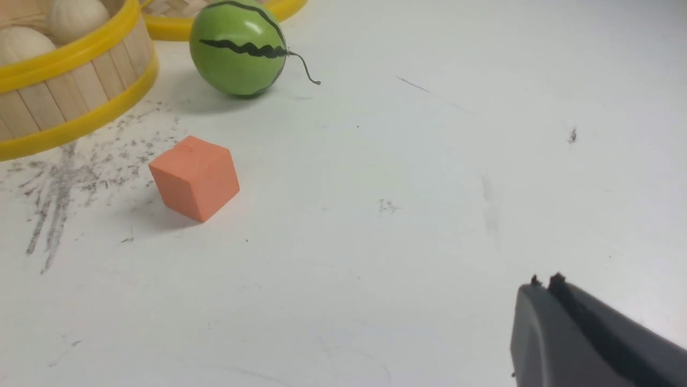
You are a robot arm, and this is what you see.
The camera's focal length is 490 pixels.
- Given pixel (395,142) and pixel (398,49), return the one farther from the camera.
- Pixel (398,49)
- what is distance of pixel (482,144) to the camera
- 35.3 centimeters
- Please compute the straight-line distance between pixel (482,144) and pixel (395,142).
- 6.2 centimeters
